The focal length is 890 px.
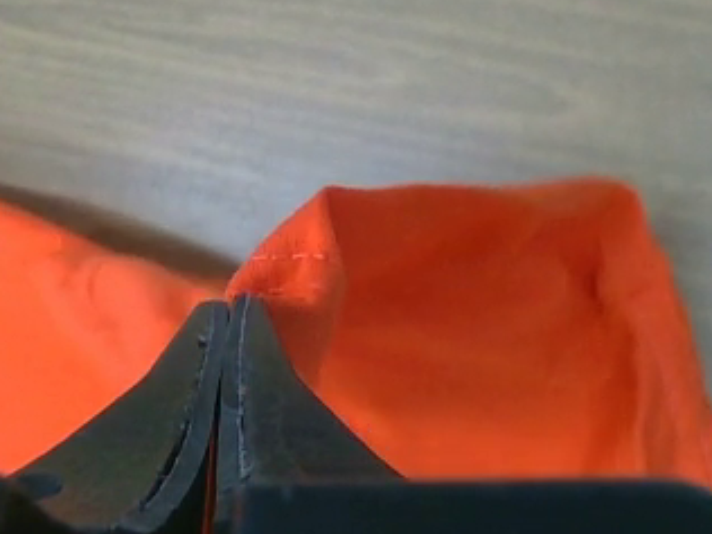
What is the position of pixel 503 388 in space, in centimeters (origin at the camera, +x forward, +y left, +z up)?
(30.1, -4.8, -3.9)

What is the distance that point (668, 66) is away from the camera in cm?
29.6

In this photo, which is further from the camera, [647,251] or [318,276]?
[647,251]

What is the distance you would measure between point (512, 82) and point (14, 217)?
21.7 centimetres

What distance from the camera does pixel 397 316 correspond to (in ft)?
0.986

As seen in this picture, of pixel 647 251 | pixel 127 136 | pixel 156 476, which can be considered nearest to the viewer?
pixel 156 476

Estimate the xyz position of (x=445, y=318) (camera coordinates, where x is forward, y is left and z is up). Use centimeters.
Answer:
(30.0, -2.9, -1.7)

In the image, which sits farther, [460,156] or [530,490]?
[460,156]

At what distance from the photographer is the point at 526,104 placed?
31.1 cm

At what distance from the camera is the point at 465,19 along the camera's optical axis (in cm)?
31.9

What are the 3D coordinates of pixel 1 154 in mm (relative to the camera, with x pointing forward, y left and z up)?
(391, 162, 51)

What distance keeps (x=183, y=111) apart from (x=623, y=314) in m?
0.185

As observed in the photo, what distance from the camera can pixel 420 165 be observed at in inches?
12.72

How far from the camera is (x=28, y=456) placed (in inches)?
14.76

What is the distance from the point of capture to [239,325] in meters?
0.129

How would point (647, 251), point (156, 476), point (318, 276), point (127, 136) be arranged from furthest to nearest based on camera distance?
point (127, 136), point (647, 251), point (318, 276), point (156, 476)

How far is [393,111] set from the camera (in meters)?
0.327

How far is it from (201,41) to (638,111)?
17.0 cm

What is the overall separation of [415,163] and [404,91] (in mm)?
27

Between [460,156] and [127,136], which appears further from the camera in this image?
[127,136]

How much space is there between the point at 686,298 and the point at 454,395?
0.260 ft

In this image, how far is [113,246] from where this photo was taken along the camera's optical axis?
1.207 ft
